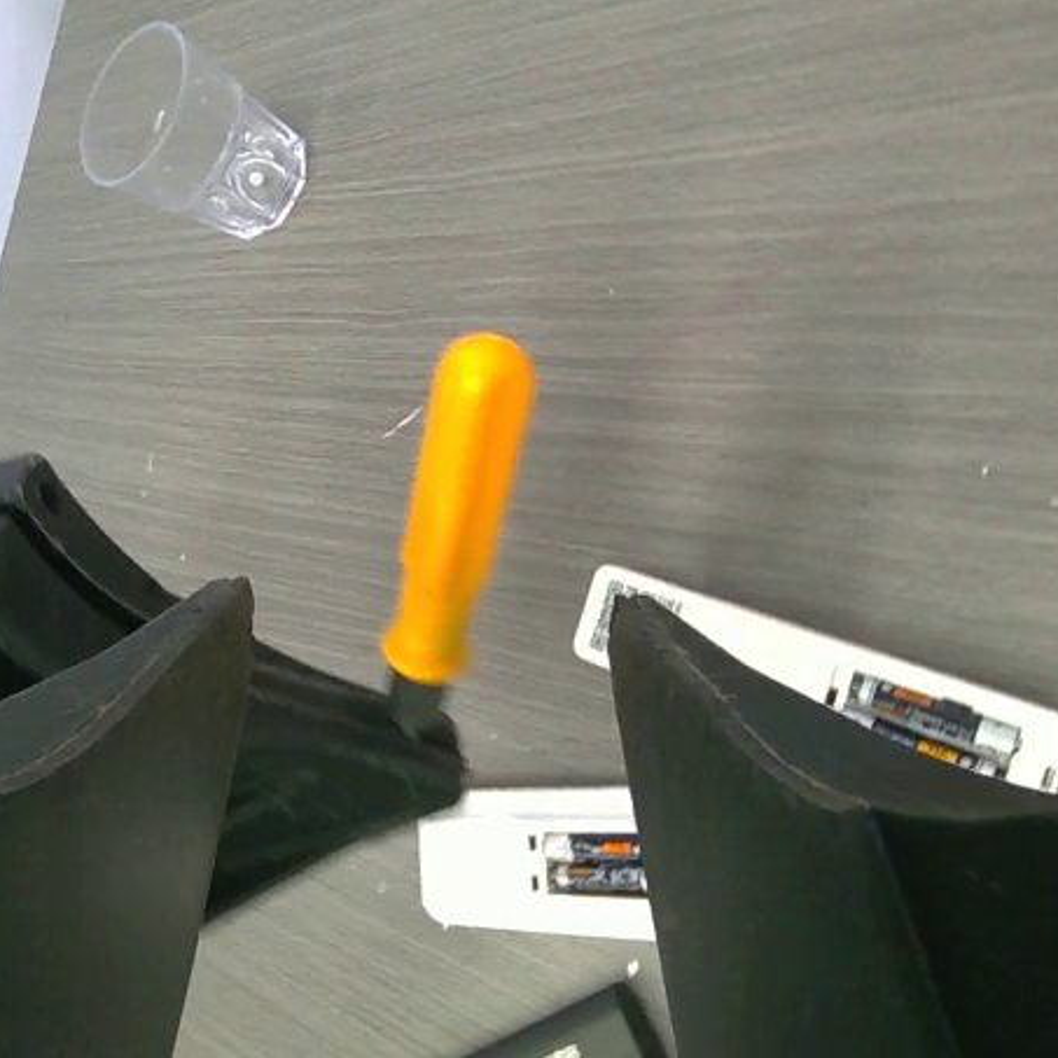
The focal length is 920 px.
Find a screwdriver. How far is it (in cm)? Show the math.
Position in the image: (479, 402)
Opposite edges: (409, 522), (495, 544)
Size in pixels = √((495 - 409)² + (544 - 522)²) = 89 px
True size ≈ 1.7 cm
Depth = focal length × true size / size in pixels = 920 × 1.7 / 89 = 17.6 cm
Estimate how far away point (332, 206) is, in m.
0.472
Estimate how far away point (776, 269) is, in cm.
32.9
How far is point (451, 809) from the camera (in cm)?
21.7
